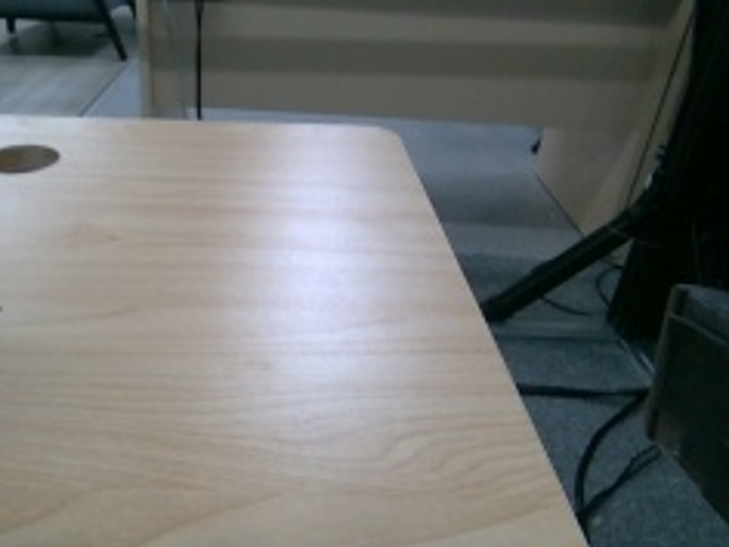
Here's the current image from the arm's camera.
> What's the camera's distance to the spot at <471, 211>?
The estimated depth of the spot at <471, 211> from the camera is 1.972 m.
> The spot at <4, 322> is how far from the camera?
From the lens, the spot at <4, 322> is about 0.254 m away.
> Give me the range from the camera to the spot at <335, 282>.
The z-distance from the camera to the spot at <335, 282> is 0.310 m.
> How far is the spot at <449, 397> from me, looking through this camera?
The camera's distance to the spot at <449, 397> comes out to 0.252 m.
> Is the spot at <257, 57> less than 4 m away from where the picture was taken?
Yes
